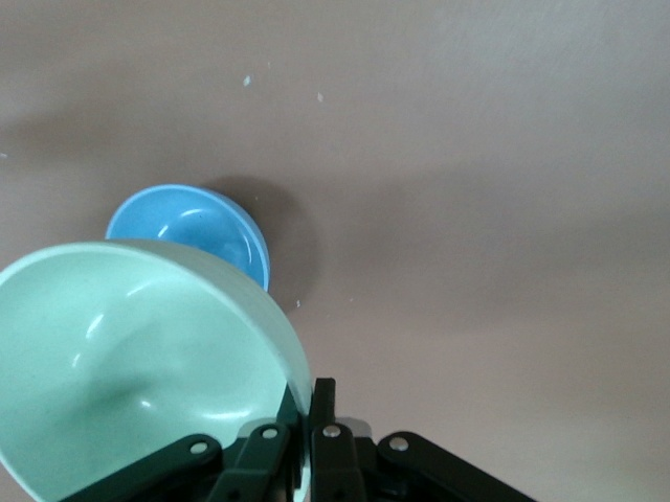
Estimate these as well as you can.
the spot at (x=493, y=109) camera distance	29.8 centimeters.
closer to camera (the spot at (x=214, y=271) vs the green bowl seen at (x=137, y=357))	The spot at (x=214, y=271).
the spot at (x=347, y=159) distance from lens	32.4 centimeters.
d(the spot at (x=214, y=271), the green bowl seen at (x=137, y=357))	8.4 centimeters.
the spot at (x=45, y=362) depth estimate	16.9 centimeters.
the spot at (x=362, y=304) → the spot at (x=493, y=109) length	19.0 centimeters.
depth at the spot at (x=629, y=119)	28.7 centimeters.
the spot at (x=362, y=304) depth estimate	36.2 centimeters.
